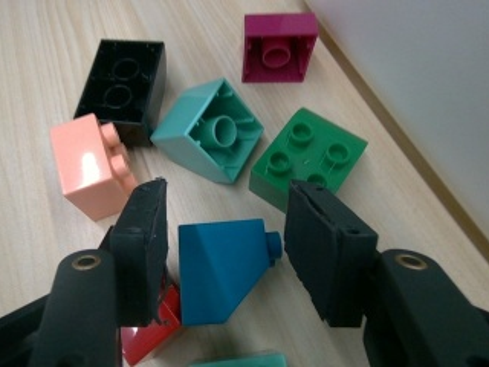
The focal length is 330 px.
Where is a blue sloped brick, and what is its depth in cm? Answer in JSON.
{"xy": [222, 268], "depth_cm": 10.5}
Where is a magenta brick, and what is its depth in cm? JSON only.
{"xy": [280, 46], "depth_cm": 15.1}
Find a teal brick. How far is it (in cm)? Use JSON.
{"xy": [211, 130], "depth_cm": 13.6}
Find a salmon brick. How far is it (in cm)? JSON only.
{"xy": [87, 167], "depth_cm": 12.3}
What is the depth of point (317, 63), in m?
0.174
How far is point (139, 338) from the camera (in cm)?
9.8
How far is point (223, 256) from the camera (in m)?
0.106
